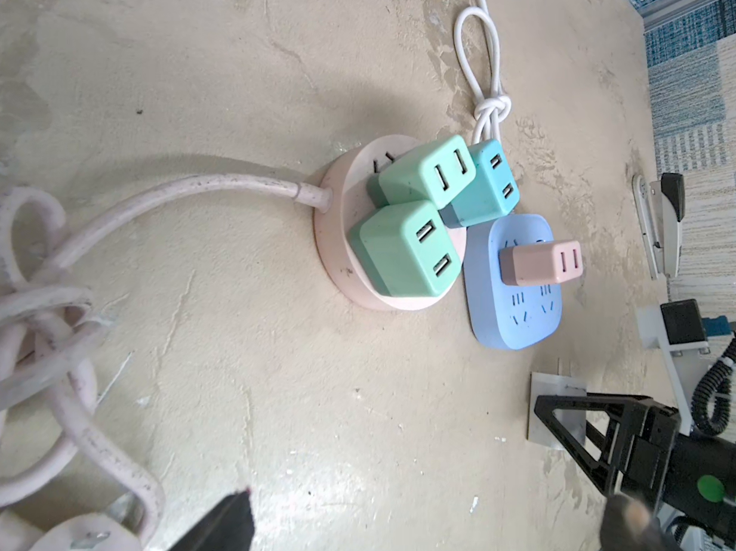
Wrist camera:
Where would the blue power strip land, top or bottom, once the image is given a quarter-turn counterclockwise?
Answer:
Top
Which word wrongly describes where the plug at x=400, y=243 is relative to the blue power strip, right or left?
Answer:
Right
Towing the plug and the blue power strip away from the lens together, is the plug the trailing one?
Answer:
Yes
